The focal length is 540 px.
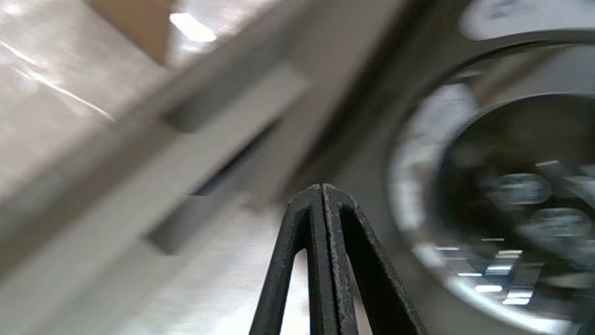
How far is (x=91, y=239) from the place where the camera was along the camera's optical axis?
700 millimetres

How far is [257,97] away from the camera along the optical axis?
919 mm

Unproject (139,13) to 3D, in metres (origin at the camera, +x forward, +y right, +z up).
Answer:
(0.316, -0.090, 0.086)

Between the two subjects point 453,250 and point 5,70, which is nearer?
point 5,70

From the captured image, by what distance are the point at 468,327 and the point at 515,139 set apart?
44.5 cm

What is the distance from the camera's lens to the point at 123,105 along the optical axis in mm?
309

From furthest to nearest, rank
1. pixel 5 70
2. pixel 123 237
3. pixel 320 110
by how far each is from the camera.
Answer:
pixel 320 110 → pixel 123 237 → pixel 5 70

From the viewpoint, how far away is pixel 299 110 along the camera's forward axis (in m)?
0.961

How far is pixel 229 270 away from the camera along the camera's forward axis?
1.221 m

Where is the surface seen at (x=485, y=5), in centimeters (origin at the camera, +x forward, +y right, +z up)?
(67.8, 22.1, 19.0)

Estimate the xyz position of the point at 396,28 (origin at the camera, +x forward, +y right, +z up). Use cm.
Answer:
(76.7, 13.2, 18.6)

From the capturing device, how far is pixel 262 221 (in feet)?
4.235

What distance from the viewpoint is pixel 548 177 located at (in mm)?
774

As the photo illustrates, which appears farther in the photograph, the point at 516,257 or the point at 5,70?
the point at 516,257

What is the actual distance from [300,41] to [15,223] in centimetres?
64.4

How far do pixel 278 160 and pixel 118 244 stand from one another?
17.34 inches

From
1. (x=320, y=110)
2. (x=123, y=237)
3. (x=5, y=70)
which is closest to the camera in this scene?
(x=5, y=70)

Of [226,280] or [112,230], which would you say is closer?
[112,230]

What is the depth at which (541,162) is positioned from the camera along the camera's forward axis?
2.515 feet

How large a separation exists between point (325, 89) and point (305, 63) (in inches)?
2.09

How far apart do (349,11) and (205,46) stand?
46.6 cm

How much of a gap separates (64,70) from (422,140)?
628 millimetres

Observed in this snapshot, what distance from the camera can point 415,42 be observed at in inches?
30.01
